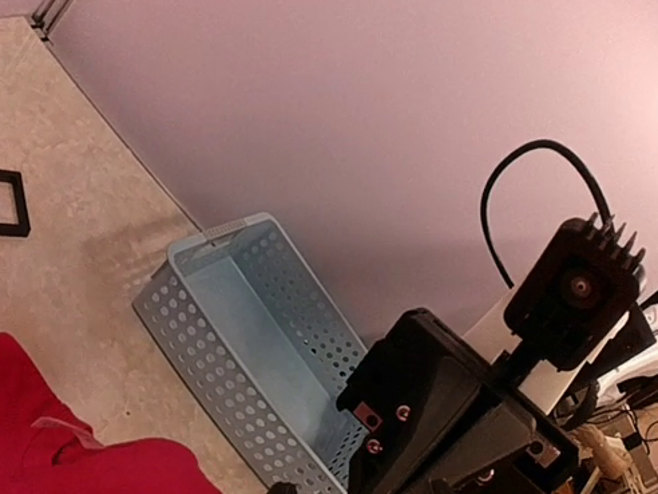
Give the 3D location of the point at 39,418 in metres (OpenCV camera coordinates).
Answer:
(-0.214, 0.123, 0.283)

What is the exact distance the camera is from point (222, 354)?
395 mm

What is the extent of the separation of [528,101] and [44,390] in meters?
0.578

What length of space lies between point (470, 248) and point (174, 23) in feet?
1.625

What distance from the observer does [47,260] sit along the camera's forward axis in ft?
1.234

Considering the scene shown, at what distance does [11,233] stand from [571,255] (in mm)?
420

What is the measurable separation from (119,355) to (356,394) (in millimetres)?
275

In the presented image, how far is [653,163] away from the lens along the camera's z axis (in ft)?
1.655

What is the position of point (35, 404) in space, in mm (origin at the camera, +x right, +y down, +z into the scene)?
(-218, 114, 286)

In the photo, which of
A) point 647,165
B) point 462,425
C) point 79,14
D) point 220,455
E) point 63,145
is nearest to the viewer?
point 462,425

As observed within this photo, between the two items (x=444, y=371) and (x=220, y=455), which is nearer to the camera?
(x=444, y=371)

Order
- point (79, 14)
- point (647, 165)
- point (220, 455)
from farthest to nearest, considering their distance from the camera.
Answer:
point (79, 14)
point (647, 165)
point (220, 455)

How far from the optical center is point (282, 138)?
58.9 centimetres

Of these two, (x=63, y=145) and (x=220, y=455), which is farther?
(x=63, y=145)

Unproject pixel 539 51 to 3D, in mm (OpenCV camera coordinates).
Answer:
(248, -235, 487)

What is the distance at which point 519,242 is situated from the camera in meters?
0.582

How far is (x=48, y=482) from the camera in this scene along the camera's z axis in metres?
0.241

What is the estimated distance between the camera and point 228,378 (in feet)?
1.321

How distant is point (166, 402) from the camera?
0.400 meters

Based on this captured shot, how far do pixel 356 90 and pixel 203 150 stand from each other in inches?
8.71

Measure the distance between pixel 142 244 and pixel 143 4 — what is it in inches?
13.21

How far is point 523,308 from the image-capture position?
15.6cm

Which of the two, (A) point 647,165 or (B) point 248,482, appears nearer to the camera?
(B) point 248,482
